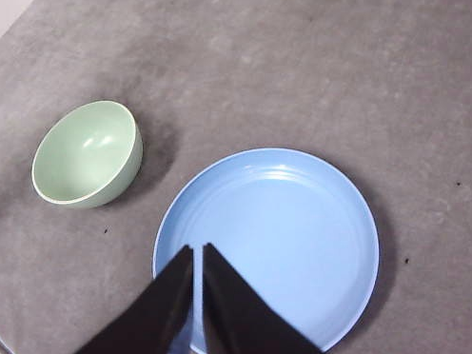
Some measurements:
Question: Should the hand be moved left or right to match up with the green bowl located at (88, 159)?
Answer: left

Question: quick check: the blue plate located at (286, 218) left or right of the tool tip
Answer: right

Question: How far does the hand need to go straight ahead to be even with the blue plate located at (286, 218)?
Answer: 25 centimetres

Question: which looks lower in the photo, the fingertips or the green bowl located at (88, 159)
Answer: the fingertips

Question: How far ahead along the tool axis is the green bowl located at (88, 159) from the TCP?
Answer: 40 centimetres

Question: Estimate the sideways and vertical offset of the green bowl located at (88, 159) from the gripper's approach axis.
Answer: 14 centimetres to the left, 13 centimetres down

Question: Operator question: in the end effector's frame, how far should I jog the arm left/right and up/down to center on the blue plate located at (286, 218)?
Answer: 8 centimetres to the right, 13 centimetres down

